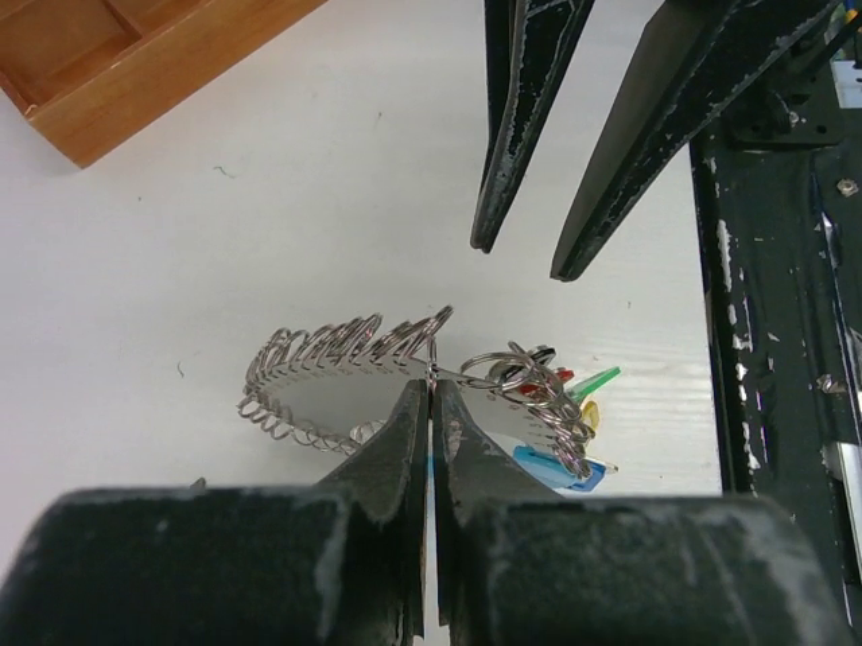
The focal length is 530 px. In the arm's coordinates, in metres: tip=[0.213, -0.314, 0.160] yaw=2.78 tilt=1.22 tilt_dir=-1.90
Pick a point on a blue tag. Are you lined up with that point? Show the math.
Blue tag: at (560, 477)
Where the gripper would land if lowered straight down: (458, 445)
Error right in the picture ≈ 0.040 m
Error up in the picture ≈ -0.022 m
Picture right, in the arm's axes = (cos(yaw), sin(yaw)) = (cos(2.78), sin(2.78)) = (-0.935, 0.354)
Picture up, in the arm's axes = (-sin(yaw), cos(yaw)) = (-0.354, -0.935)
Move = error right × picture right + error up × picture up = 0.040 × (-0.935, 0.354) + (-0.022) × (-0.354, -0.935) = (-0.030, 0.035) m
Target = tip + move = (0.213, -0.314) + (-0.030, 0.035) = (0.183, -0.279) m
Distance to move = √((-0.030)² + 0.035²) = 0.046 m
Lined up (within 0.02 m)? 0.046 ≥ 0.02, so no
